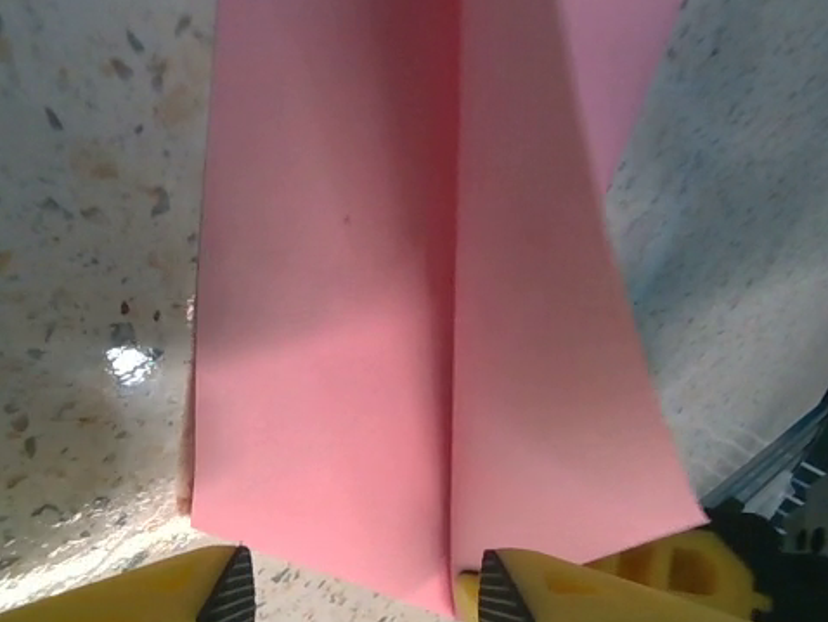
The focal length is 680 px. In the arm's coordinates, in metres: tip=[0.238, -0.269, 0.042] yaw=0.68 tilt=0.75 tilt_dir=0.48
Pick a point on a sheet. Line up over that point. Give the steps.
Sheet: at (375, 264)
Going straight down, the gripper lands at: (242, 460)
Offset right in the image ≈ 0.029 m
Offset up in the image ≈ 0.026 m
Image right, in the arm's axes = (cos(yaw), sin(yaw)) = (cos(0.68), sin(0.68)) = (0.778, 0.629)
Image up, in the arm's axes = (-sin(yaw), cos(yaw)) = (-0.629, 0.778)
Move = offset right × image right + offset up × image up = 0.029 × (0.778, 0.629) + 0.026 × (-0.629, 0.778) = (0.006, 0.038) m
Target = tip + move = (0.238, -0.269) + (0.006, 0.038) = (0.244, -0.231) m
Length of the move = √(0.006² + 0.038²) = 0.038 m
Already lined up (within 0.02 m)? 0.038 ≥ 0.02, so no
